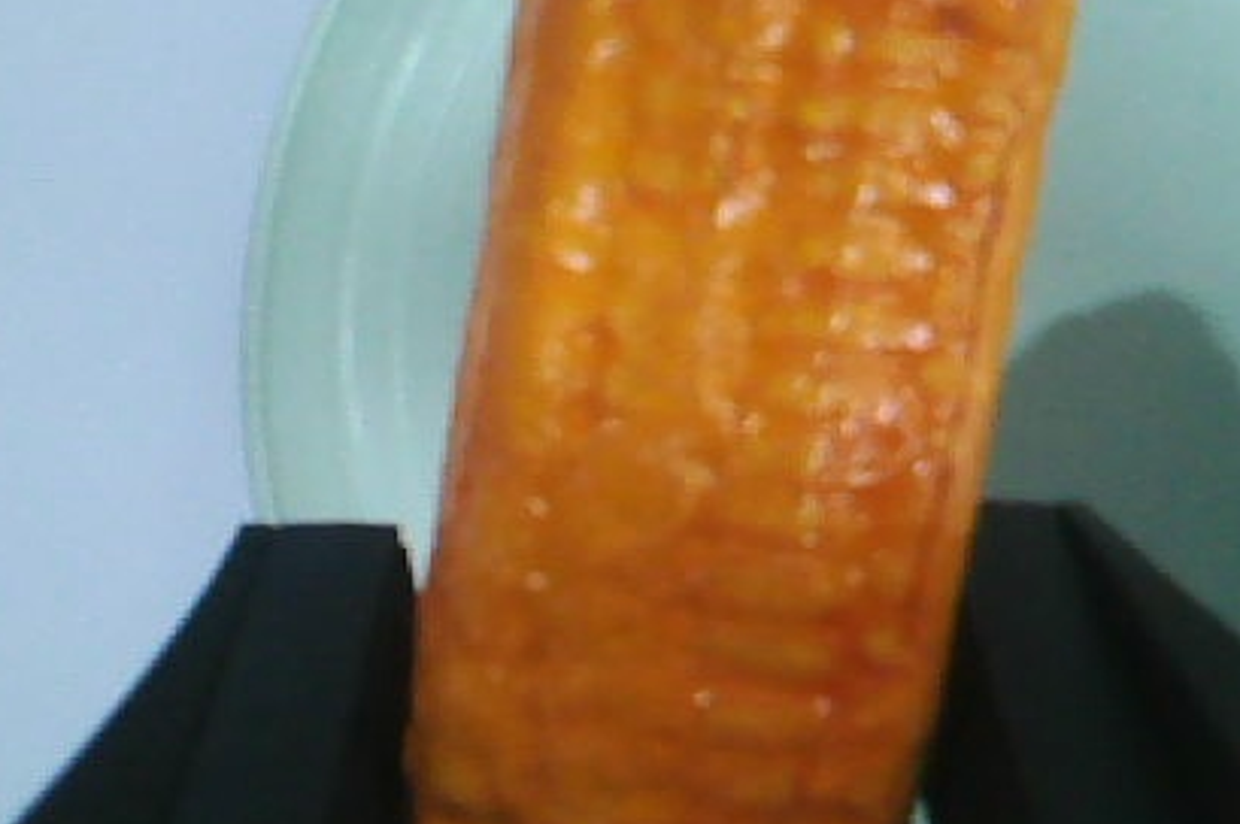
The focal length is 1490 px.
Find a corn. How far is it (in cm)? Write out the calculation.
Location: (774, 262)
Opposite edges: (493, 213), (1014, 294)
Span in the image = sqrt((1014 - 493)^2 + (294 - 213)^2) = 527 px
Physical span ≈ 3.3 cm
Distance from the camera = focal length * physical span / span in the image = 1490 * 3.3 / 527 = 9.3 cm
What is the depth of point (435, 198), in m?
0.229
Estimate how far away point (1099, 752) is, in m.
0.088
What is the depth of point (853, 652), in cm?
9.1
